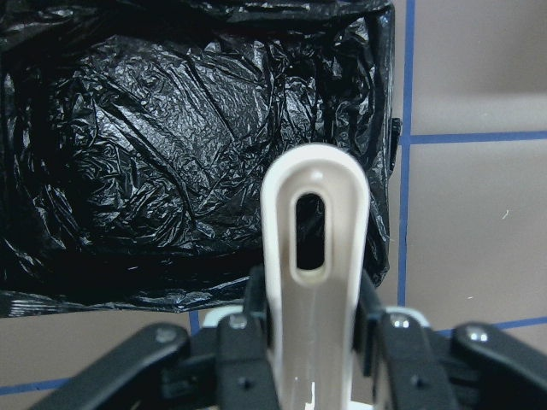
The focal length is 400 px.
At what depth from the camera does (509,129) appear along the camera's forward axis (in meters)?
0.447

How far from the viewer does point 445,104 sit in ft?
1.412

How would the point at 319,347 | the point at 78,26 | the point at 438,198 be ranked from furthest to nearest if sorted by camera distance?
the point at 438,198 → the point at 78,26 → the point at 319,347

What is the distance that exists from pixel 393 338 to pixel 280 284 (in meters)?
0.053

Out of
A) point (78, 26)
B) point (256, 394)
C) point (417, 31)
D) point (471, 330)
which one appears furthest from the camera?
point (417, 31)

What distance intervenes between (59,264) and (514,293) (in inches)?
20.22

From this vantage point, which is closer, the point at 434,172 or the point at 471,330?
the point at 471,330

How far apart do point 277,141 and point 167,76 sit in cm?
12.2

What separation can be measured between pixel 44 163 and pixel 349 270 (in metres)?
0.341

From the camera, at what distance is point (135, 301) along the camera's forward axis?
36.0 cm

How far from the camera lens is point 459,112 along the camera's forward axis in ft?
1.425

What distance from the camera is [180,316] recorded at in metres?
0.433

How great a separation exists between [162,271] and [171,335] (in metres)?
0.299

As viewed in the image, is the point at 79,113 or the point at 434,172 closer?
the point at 79,113

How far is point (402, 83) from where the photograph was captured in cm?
41.8

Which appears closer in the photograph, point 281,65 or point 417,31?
point 281,65

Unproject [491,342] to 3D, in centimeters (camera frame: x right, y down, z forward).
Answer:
(5.5, 3.6, 10.1)

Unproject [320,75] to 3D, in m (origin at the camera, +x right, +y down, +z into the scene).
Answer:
(0.042, -0.123, 0.379)

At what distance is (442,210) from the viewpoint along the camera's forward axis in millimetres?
449

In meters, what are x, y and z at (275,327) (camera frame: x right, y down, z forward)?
(-0.001, 0.041, 0.132)

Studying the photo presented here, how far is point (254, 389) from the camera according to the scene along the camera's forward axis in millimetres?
83

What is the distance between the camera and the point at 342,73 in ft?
1.203

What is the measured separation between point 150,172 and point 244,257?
0.125 m
